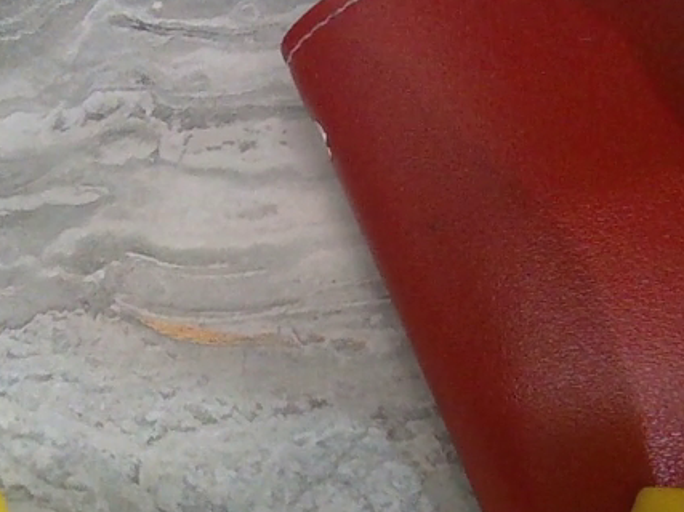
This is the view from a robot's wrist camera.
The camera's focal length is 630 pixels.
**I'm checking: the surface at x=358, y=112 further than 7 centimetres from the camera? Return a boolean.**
true

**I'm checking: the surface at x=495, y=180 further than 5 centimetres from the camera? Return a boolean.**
true

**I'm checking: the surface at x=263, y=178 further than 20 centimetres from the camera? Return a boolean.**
false

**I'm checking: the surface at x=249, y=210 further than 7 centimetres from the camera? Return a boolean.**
true

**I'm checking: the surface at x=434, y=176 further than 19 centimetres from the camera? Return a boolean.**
false

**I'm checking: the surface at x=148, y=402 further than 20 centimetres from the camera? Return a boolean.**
false

